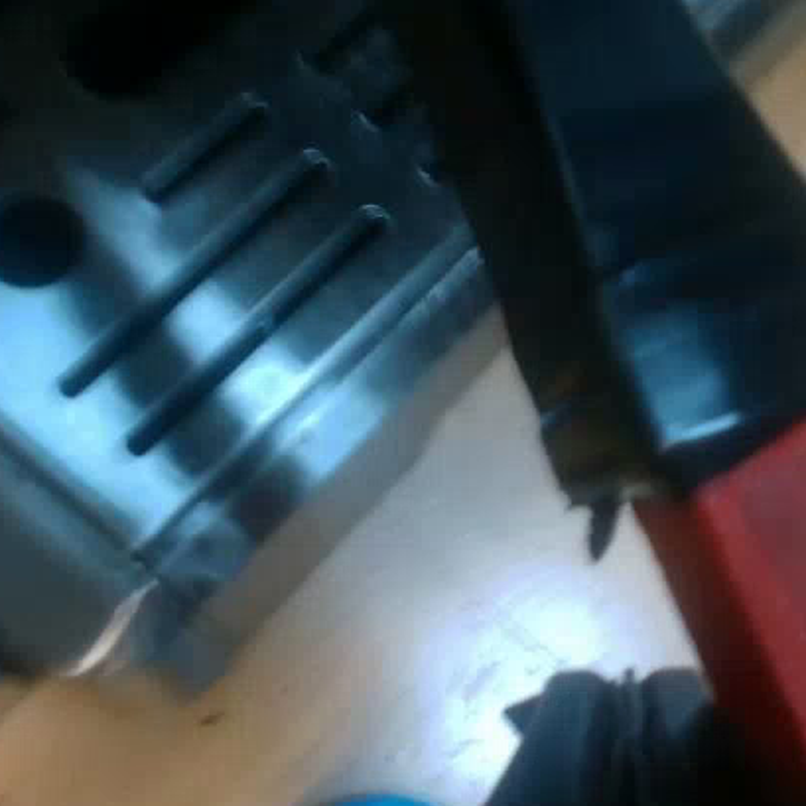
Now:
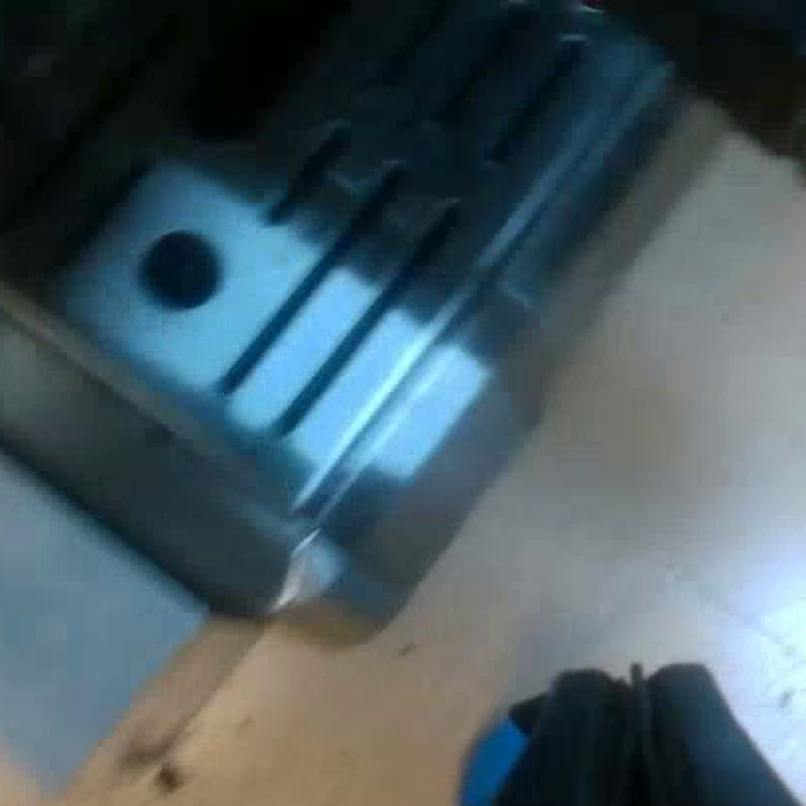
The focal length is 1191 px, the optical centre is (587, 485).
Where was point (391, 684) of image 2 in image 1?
[186, 767]
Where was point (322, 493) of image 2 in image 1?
[167, 538]
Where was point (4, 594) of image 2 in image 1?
out of view
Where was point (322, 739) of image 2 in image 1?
out of view
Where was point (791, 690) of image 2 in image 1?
hidden
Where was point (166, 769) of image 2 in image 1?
out of view
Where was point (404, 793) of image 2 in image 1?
out of view
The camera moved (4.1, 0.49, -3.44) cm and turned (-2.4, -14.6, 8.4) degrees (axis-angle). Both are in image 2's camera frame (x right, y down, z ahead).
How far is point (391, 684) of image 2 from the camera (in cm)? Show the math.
Same point in image 1: (186, 767)
Lens distortion: small
Without the rotation = (186, 767) rotated by (2.4, 14.6, -8.4) degrees = (543, 734)
Disparity in x = 543 - 391 = 152 px
Pixels from centre = 543 - 587 = -44 px
Depth = (focal length · move right - pixels from centre · move ahead) / disparity = (1191 · 4.1 - (-44) · (-3.44)) / 152 = (4883.1 - 151.36) / 152 = 4731.74 / 152 = 31.1 cm
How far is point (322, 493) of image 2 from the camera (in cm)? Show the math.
Same point in image 1: (167, 538)
Lens distortion: small
Without the rotation = (167, 538) rotated by (2.4, 14.6, -8.4) degrees = (494, 522)
Disparity in x = 494 - 322 = 172 px
Pixels from centre = 494 - 587 = -93 px
Depth = (focal length · move right - pixels from centre · move ahead) / disparity = (1191 · 4.1 - (-93) · (-3.44)) / 172 = (4883.1 - 319.92) / 172 = 4563.18 / 172 = 26.5 cm
